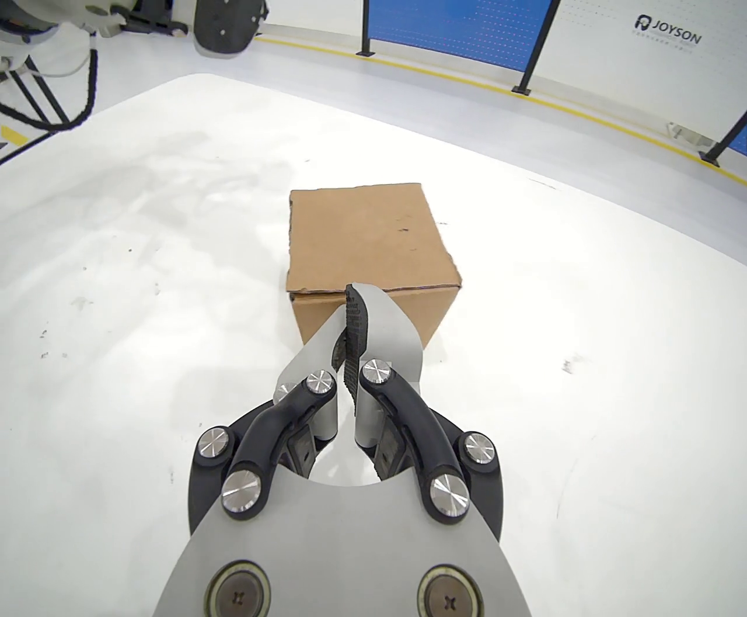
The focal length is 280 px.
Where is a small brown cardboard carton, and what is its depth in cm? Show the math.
Position in the image: (369, 239)
Edge pixels: (289, 260), (456, 266)
Size in pixels = sqrt((456 - 289)^2 + (266 - 260)^2) = 167 px
True size ≈ 8.1 cm
Distance = focal length * true size / size in pixels = 280 * 8.1 / 167 = 13.6 cm
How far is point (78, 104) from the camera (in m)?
1.795
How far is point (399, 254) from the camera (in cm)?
13.7
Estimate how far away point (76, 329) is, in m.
0.214
